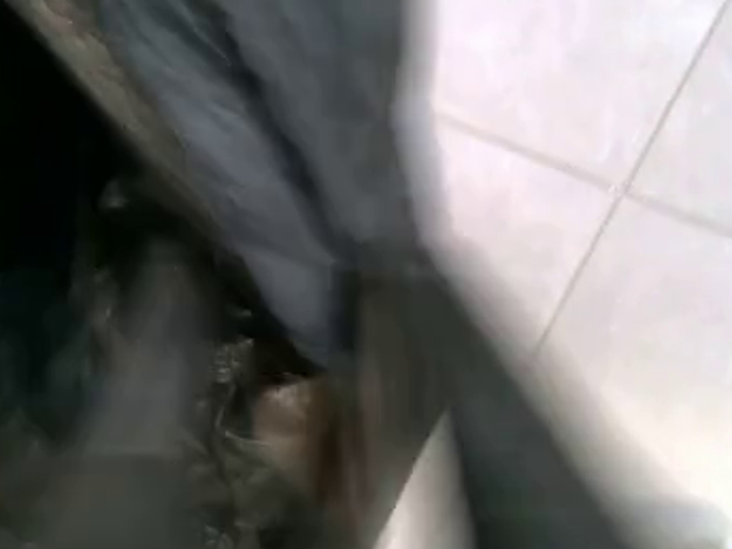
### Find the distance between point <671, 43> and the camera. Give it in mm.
393 mm.

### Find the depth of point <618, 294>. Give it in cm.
40.1 cm.

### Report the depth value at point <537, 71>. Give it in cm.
40.8 cm.

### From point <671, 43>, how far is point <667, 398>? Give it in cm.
18.9 cm.

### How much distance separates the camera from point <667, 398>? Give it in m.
0.398 m.

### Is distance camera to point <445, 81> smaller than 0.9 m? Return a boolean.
True

